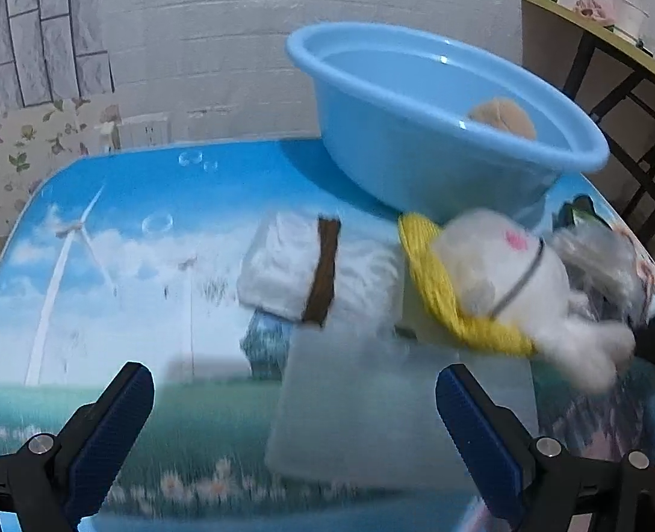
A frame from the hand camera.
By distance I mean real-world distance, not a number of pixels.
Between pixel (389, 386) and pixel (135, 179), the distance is 23.3 centimetres.
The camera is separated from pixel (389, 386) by 13.4 centimetres.
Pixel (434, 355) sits 14.5 centimetres from the camera.
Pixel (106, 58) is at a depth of 52.4 centimetres.
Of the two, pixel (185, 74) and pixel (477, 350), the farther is pixel (185, 74).
